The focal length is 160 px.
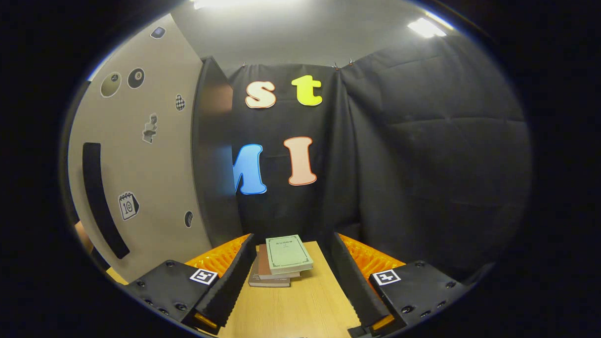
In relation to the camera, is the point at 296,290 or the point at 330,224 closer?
the point at 296,290

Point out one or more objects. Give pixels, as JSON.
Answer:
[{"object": "light wooden table", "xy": [299, 306]}]

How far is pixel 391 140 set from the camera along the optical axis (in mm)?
603

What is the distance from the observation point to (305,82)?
0.905m

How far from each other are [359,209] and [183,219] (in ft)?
2.663

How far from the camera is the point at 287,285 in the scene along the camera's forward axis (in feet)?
1.547

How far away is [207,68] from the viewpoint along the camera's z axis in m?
0.323

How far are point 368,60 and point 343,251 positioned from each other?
1054 mm

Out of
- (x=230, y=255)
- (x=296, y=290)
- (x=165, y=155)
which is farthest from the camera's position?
(x=296, y=290)

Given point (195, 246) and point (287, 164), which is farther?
point (287, 164)

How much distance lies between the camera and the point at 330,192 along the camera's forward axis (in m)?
0.887

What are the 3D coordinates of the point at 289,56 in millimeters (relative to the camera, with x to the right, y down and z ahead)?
(-74, -966, 903)

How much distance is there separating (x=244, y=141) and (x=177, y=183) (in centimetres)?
60.1

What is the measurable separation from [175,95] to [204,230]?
0.405 m

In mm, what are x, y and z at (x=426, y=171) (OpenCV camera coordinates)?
(482, 7, 463)

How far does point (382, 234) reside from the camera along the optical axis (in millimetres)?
634

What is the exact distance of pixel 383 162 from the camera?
2.125 feet

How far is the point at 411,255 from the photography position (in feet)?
1.581
